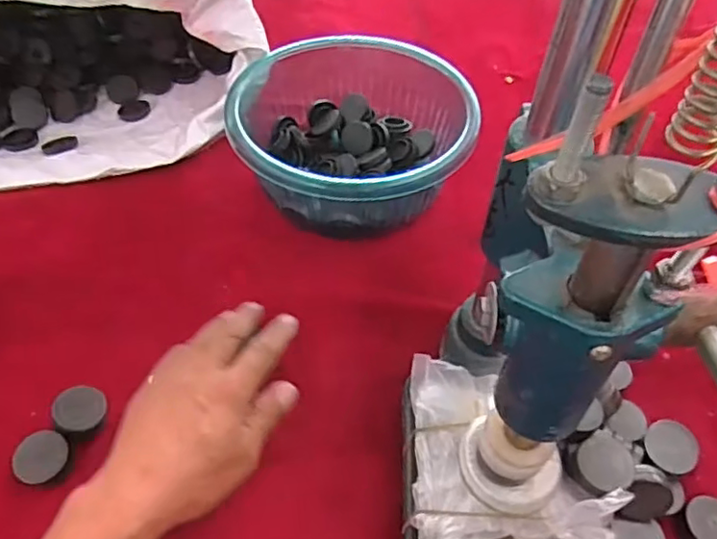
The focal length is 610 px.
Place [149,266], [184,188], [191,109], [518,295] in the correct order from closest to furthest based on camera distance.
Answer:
1. [518,295]
2. [149,266]
3. [184,188]
4. [191,109]

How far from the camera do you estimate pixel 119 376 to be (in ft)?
1.418

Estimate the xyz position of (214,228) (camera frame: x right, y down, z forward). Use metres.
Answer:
(-0.123, -0.035, 0.522)

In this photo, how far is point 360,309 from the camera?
1.585 feet

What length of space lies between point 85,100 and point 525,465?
1.846ft

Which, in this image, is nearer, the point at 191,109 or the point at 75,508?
the point at 75,508

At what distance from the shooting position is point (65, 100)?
0.630 metres

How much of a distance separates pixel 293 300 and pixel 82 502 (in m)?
0.211

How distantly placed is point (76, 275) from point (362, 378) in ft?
0.812

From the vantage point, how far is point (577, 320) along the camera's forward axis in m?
0.232

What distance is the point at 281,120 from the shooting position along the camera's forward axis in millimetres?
593

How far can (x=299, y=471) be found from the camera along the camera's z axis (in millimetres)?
386

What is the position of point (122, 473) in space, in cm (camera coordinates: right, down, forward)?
(-13.0, 11.2, 33.4)

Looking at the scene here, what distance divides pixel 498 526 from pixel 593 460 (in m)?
0.067

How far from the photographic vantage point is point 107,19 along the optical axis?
2.195ft

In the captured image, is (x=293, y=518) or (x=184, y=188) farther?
(x=184, y=188)

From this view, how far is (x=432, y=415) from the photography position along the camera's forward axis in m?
0.396

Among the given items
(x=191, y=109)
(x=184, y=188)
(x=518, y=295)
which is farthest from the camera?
(x=191, y=109)

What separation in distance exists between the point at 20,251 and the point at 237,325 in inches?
8.31

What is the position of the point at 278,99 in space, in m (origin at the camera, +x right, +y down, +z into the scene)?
(-0.078, -0.165, 0.591)

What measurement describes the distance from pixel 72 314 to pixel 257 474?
0.204 m

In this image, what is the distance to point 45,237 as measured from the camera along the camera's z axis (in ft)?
1.694

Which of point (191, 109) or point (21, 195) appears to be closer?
point (21, 195)
